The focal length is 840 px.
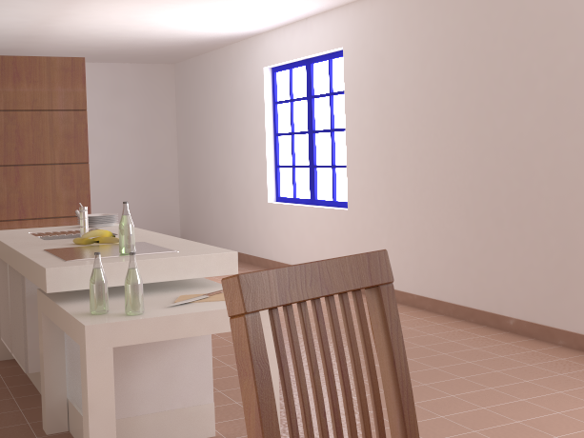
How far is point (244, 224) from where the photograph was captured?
963 cm

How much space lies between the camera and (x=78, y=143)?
640 centimetres

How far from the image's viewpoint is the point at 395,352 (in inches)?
53.9

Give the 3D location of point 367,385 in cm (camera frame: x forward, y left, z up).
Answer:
(445, -39, -87)

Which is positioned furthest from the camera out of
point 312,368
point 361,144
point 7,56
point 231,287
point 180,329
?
point 361,144

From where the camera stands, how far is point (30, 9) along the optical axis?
708cm

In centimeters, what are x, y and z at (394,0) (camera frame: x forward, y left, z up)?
(655, -81, 172)

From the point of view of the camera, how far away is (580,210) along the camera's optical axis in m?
4.94

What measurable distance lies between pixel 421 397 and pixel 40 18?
5144 millimetres

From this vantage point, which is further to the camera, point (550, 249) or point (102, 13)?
point (102, 13)

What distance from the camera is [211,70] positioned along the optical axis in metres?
10.3

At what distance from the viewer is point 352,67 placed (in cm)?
722

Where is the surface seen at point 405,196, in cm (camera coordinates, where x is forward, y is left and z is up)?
(661, -89, 18)

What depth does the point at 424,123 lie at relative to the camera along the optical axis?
20.7 feet

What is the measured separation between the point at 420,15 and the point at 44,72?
9.30 ft

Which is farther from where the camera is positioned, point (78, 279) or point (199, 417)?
point (199, 417)

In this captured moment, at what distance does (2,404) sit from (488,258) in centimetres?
320

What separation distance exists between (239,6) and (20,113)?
2.10m

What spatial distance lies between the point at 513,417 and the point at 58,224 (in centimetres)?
383

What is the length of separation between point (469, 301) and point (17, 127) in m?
3.50

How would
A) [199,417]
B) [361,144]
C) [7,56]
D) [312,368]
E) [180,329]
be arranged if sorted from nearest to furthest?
[312,368]
[180,329]
[199,417]
[7,56]
[361,144]

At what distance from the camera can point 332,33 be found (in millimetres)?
7486
